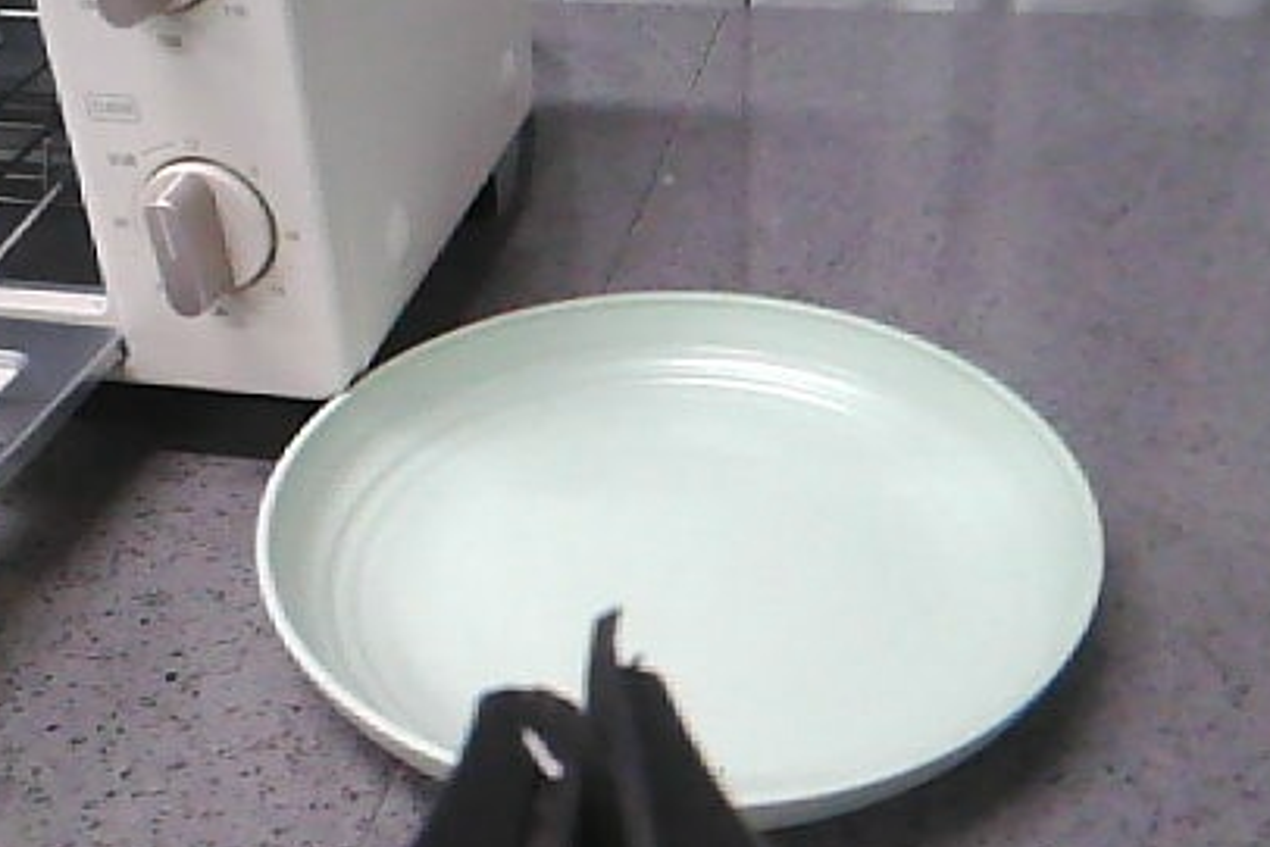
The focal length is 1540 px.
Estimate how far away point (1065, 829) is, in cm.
31.0
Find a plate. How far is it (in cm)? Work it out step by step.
Pixel: (846, 542)
Opposite edges: (270, 483), (1089, 613)
Size in the image = √((1089 - 270)² + (613 - 483)²) = 829 px
Physical size ≈ 19.0 cm
Depth = focal length × physical size / size in the image = 1540 × 19.0 / 829 = 35.3 cm
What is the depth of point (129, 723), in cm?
34.8
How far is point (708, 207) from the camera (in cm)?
56.1
